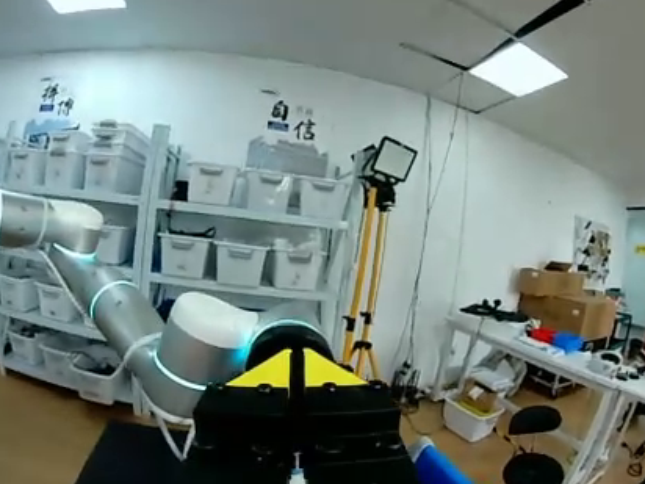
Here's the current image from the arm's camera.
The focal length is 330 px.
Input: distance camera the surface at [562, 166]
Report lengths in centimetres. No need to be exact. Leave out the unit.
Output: 325
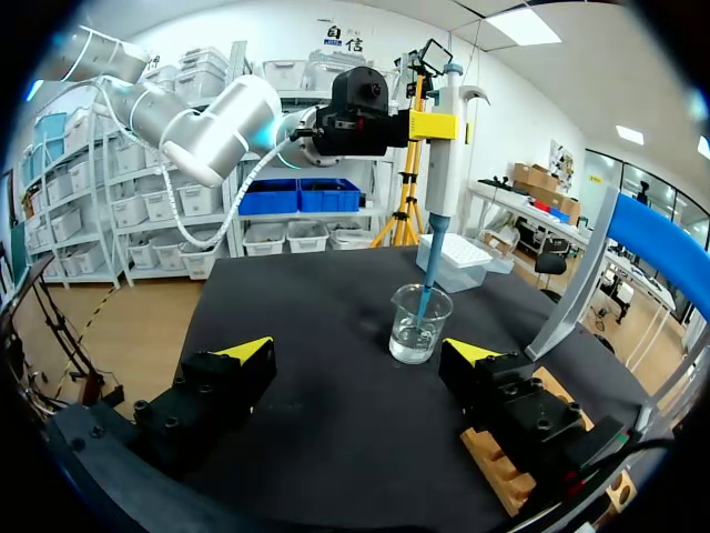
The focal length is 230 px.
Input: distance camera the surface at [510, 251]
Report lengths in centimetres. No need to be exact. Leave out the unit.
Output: 255
